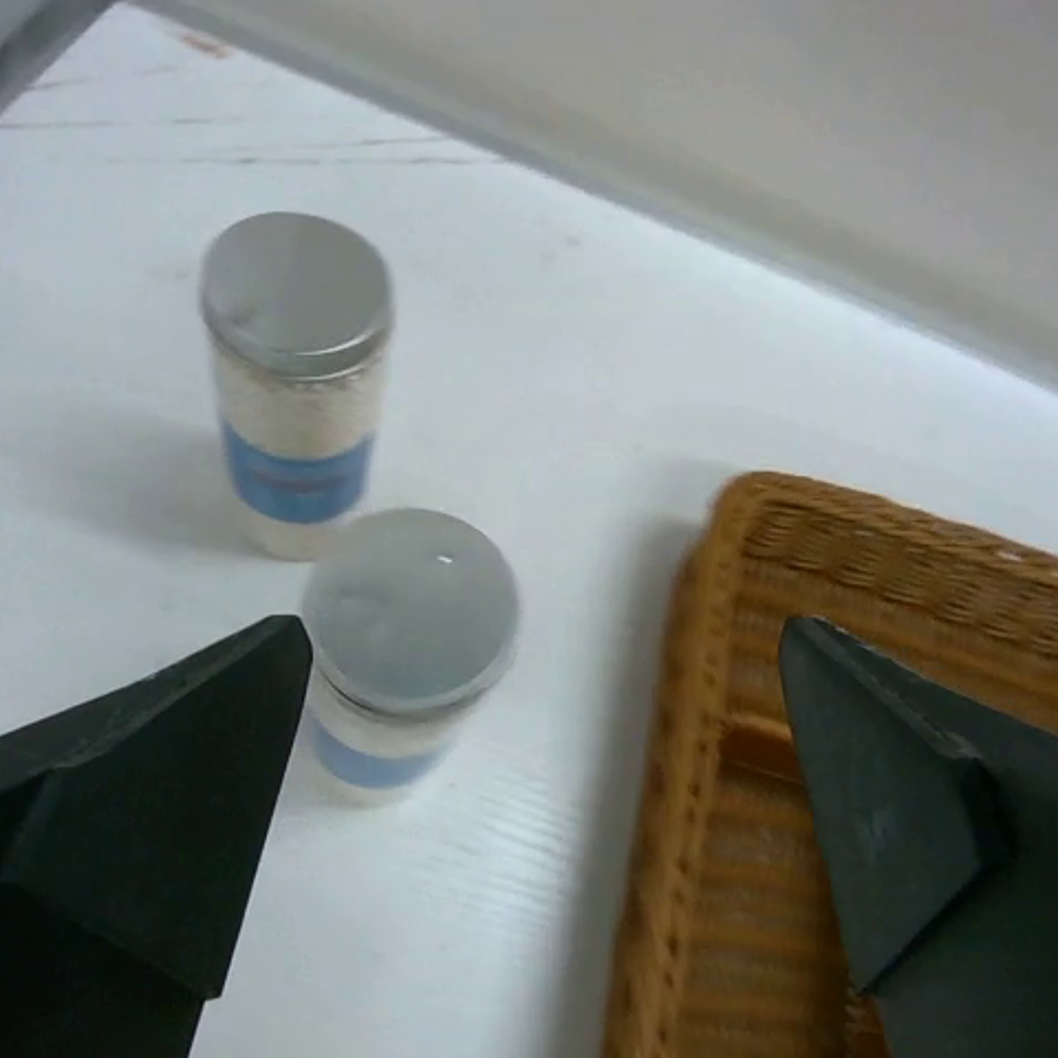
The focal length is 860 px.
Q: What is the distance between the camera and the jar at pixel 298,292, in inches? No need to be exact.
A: It's 10 in away.
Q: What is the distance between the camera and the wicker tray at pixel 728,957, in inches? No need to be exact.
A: It's 14 in away.
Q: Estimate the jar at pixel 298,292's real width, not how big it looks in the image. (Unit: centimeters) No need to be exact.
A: Around 5 cm across.
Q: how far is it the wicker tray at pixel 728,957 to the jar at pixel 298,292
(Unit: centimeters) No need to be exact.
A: The distance is about 30 cm.
